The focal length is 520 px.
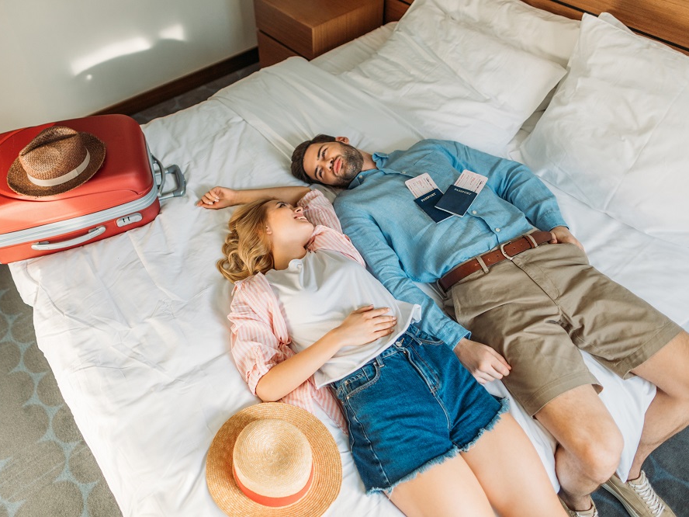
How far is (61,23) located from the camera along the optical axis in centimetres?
275

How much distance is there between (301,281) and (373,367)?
31cm

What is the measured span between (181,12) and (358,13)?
1166 mm

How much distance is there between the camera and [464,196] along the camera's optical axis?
1.73 metres

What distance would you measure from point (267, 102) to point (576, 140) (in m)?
1.25

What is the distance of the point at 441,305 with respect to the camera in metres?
1.66

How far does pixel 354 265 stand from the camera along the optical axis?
1505 mm

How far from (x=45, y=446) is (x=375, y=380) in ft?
4.34

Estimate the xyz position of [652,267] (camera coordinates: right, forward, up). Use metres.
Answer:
(0.99, 1.72, -0.03)

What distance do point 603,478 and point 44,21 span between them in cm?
317

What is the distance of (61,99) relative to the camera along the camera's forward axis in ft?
9.65

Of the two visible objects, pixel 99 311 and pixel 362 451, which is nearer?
pixel 362 451

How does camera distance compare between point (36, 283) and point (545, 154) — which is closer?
point (36, 283)

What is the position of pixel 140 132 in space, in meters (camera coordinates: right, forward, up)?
(-0.75, 1.88, 0.46)

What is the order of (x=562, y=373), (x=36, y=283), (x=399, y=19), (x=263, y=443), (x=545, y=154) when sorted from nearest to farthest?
(x=263, y=443) → (x=562, y=373) → (x=36, y=283) → (x=545, y=154) → (x=399, y=19)

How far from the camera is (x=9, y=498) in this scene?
68.0 inches

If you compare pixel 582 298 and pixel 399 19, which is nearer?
pixel 582 298

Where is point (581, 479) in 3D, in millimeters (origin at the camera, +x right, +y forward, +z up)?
(614, 1370, -572)

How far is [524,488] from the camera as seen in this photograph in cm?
127

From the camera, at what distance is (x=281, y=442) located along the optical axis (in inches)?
46.0

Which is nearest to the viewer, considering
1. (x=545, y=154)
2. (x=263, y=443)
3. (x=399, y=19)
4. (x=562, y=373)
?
(x=263, y=443)

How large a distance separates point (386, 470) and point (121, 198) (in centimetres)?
119

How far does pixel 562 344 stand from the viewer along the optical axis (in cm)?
144
